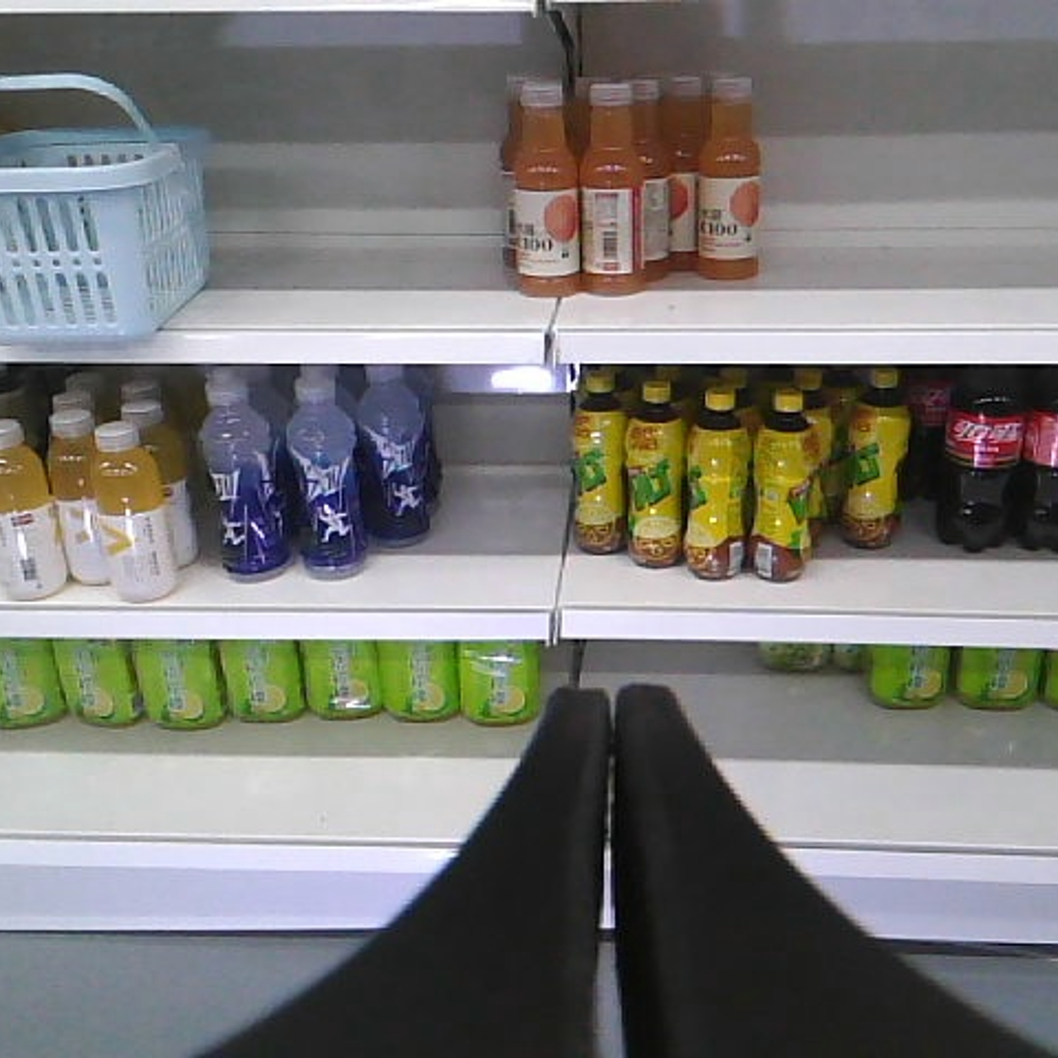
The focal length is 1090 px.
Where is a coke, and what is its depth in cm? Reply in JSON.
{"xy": [986, 428], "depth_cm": 114.2}
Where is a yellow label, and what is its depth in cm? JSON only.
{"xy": [878, 428], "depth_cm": 115.3}
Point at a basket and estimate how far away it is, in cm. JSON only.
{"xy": [73, 232], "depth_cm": 90.0}
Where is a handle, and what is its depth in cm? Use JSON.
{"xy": [20, 82], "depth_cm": 87.3}
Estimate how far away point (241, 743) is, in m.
1.320
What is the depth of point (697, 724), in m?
1.332
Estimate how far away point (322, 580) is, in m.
1.172
